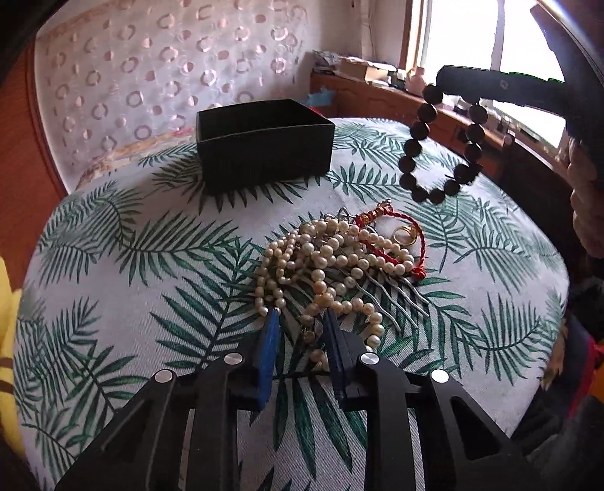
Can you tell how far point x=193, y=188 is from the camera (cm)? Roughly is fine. 21 cm
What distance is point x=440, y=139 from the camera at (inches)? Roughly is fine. 41 in
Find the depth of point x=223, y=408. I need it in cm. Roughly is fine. 5 cm
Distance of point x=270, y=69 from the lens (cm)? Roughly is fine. 153 cm
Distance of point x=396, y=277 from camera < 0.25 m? Yes
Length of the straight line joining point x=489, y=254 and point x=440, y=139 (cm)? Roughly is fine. 126 cm
